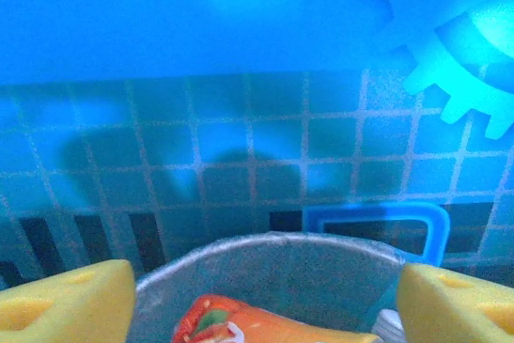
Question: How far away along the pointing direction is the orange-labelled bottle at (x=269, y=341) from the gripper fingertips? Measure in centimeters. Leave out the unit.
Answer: 6.4

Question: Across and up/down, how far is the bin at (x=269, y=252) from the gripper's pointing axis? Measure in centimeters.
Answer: 0.3 to the right / 11.3 down

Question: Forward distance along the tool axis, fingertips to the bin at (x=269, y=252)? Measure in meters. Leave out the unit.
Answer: 0.133

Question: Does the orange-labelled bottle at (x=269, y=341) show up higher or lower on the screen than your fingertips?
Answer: lower

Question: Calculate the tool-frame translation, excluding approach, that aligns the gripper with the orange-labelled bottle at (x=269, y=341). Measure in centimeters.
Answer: 0.3 to the right / 11.6 down

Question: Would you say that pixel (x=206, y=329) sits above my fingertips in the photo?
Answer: no

